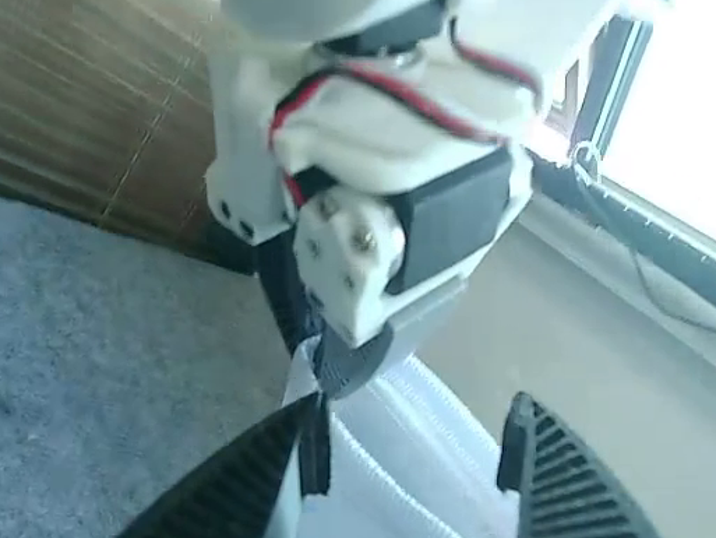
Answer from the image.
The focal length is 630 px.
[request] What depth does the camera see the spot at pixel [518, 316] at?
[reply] 52.6 centimetres from the camera.
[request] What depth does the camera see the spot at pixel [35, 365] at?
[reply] 40.5 centimetres from the camera.
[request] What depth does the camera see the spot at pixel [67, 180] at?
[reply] 66.1 centimetres from the camera.
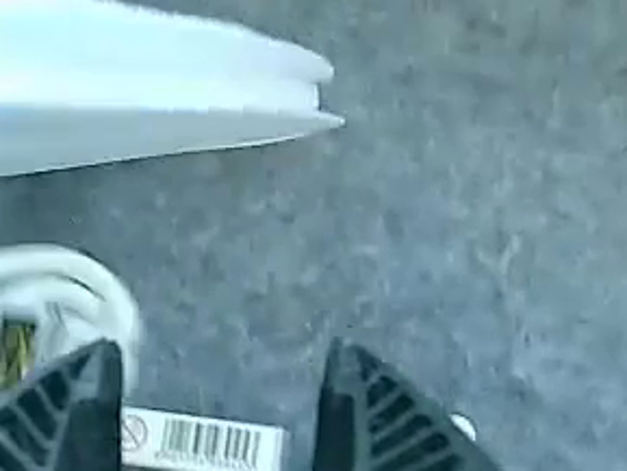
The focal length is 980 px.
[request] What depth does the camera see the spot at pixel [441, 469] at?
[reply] 10.7 centimetres from the camera.
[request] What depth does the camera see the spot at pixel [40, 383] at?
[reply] 11.8 centimetres from the camera.
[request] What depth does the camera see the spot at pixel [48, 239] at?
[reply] 31.8 centimetres from the camera.
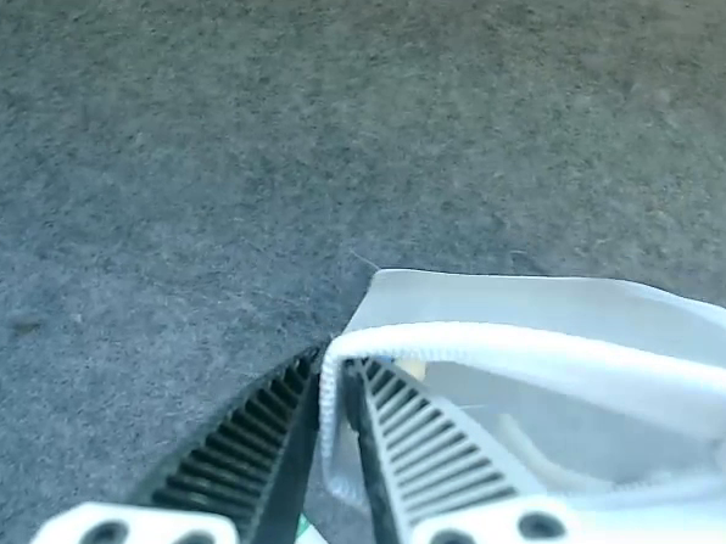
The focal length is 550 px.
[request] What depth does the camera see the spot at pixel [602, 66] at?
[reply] 30.0 centimetres from the camera.
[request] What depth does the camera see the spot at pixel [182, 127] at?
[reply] 28.0 centimetres from the camera.
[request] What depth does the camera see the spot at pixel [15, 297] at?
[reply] 26.1 centimetres from the camera.
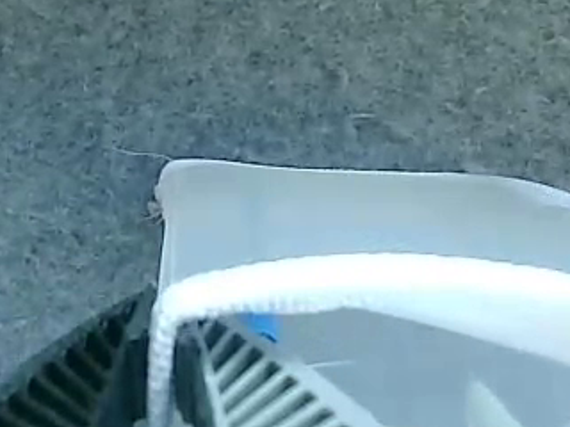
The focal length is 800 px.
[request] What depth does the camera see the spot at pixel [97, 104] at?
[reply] 27.1 centimetres from the camera.
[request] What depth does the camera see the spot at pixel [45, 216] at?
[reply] 26.4 centimetres from the camera.
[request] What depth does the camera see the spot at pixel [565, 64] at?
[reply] 30.0 centimetres from the camera.
